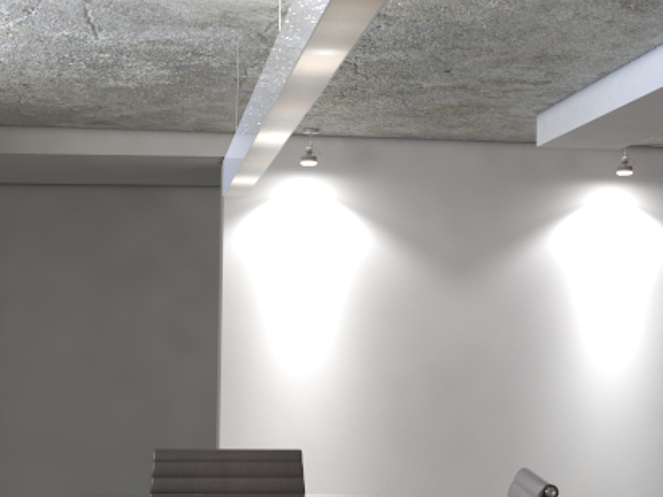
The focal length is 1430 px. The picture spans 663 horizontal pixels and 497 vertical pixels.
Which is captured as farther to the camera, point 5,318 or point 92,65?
point 5,318

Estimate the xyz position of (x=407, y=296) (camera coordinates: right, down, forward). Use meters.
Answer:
(0.36, 0.23, 6.83)

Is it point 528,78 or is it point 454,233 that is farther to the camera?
point 454,233

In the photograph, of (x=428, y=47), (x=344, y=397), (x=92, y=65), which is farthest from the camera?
(x=344, y=397)

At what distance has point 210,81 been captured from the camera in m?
5.41

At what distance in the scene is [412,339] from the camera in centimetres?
682

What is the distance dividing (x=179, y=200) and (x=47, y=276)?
2.77 ft

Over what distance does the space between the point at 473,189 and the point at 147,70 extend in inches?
86.8

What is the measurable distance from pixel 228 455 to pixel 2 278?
148 inches

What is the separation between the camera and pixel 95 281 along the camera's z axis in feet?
26.2

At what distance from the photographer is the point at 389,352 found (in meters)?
6.80

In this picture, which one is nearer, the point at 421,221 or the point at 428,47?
the point at 428,47

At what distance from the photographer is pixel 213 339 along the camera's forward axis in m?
8.07

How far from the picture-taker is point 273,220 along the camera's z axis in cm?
677

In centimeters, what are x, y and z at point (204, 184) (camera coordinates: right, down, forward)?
(-71, -36, 805)

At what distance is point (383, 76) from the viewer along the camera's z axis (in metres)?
5.24

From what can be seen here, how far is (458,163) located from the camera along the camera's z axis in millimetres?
6902

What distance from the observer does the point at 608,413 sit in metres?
6.93

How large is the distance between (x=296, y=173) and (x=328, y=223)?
28 cm

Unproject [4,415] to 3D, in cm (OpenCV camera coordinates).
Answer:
(-180, 92, 789)

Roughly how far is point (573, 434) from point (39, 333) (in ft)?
9.87

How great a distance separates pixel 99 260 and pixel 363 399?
200 centimetres

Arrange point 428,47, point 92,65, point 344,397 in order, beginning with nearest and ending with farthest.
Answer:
point 428,47
point 92,65
point 344,397
